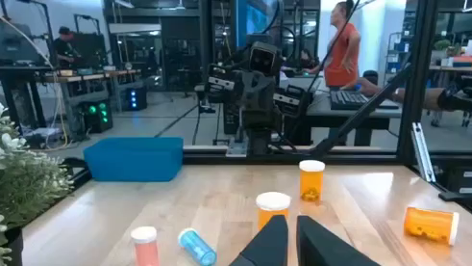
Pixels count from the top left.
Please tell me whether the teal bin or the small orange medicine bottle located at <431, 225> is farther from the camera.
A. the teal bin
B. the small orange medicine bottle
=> A
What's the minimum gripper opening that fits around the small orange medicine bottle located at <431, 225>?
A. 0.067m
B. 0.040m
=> B
